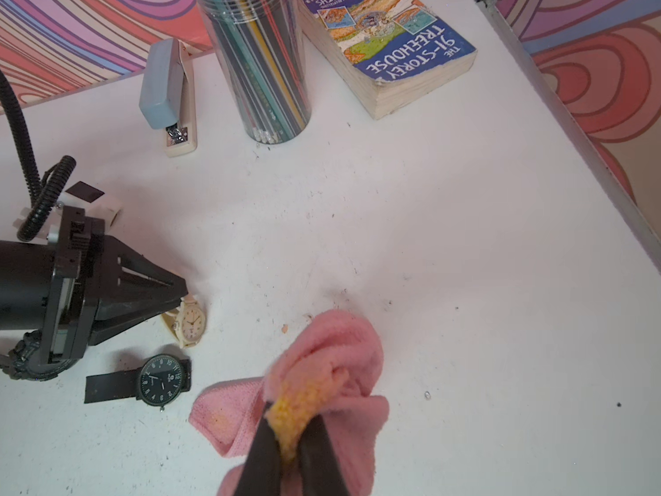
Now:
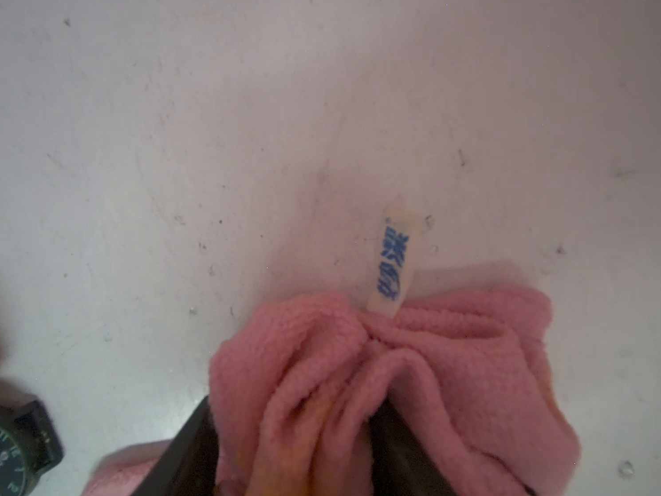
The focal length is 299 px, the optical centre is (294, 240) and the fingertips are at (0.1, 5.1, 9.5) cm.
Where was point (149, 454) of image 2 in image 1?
[226, 384]
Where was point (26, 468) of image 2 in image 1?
[178, 386]
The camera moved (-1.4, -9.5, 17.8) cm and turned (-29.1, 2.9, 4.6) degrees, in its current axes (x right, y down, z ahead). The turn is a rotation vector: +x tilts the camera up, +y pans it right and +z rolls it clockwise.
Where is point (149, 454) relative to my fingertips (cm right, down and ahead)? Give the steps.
In image 1: (226, 384)
Lens distortion: small
Corrected for the turn = (226, 384) rotated by (29.1, -2.9, -4.6) degrees = (222, 228)
Shift in y = 228 - 454 = -226 px
Pixels from centre = 228 - 240 = -12 px
Depth = (focal length × move down - pixels from centre × move ahead) / shift = (299 × (-9.5) - (-12) × 17.8) / (-226) = (-2840.5 - (-213.6)) / (-226) = -2626.9 / (-226) = 11.6 cm
Right of the camera ≈ -5.6 cm
Down from the camera ≈ 7.8 cm
From the fingertips = (right, down, depth) - fingertips = (-5.6, 7.8, 11.6) - (0.1, 5.1, 9.5) = (-5.7, 2.7, 2.1) cm
Between the fingers? no
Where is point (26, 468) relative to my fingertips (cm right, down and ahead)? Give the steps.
In image 1: (178, 386)
Lens distortion: small
Corrected for the turn = (178, 386) rotated by (29.1, -2.9, -4.6) degrees = (179, 234)
Shift in y = 234 - 468 = -234 px
Pixels from centre = 234 - 240 = -6 px
Depth = (focal length × move down - pixels from centre × move ahead) / shift = (299 × (-9.5) - (-6) × 17.8) / (-234) = (-2840.5 - (-106.8)) / (-234) = -2733.7 / (-234) = 11.7 cm
Right of the camera ≈ -10.5 cm
Down from the camera ≈ 8.4 cm
From the fingertips = (right, down, depth) - fingertips = (-10.5, 8.4, 11.7) - (0.1, 5.1, 9.5) = (-10.6, 3.3, 2.2) cm
Between the fingers? no
